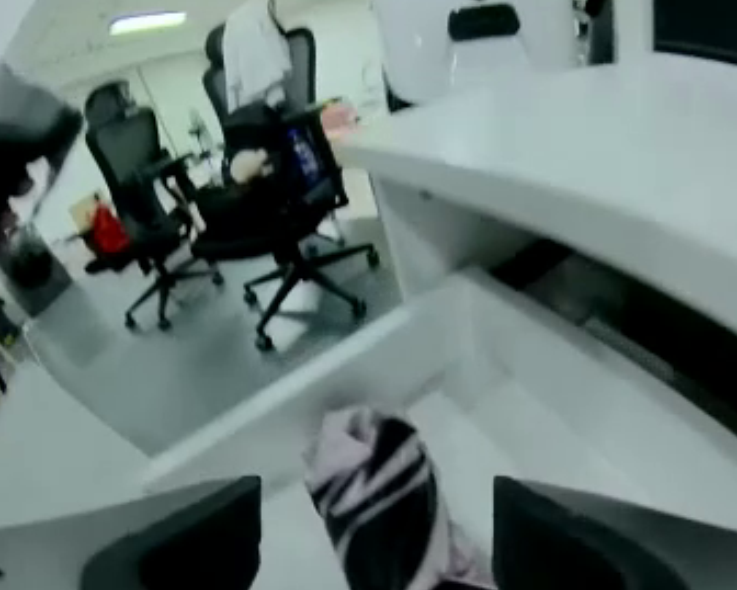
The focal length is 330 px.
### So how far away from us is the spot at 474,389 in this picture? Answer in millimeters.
Close to 254 millimeters.

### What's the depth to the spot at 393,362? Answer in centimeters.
It's roughly 23.9 centimeters from the lens.

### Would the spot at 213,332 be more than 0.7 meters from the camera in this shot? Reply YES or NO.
YES

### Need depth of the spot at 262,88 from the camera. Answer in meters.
It's roughly 1.103 meters from the lens.

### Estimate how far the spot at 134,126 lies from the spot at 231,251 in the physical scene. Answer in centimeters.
98.5 centimeters

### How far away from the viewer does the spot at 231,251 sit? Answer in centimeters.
Depth: 104.6 centimeters.

